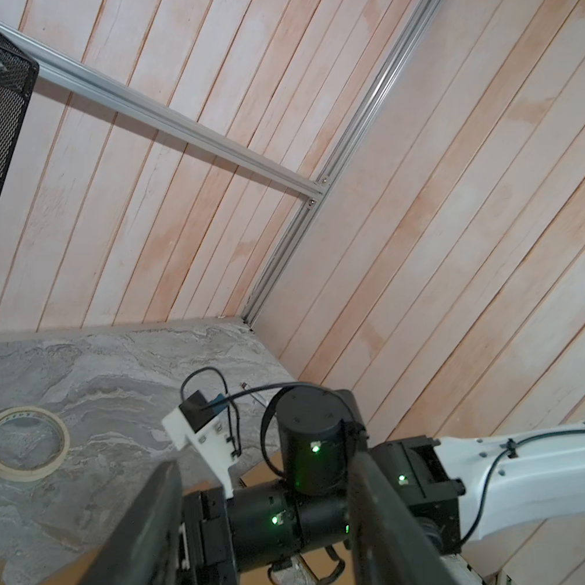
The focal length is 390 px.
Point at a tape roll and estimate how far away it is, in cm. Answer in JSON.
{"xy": [24, 476], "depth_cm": 42.3}
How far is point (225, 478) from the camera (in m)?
0.338
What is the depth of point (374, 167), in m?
0.939
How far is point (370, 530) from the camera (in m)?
0.074
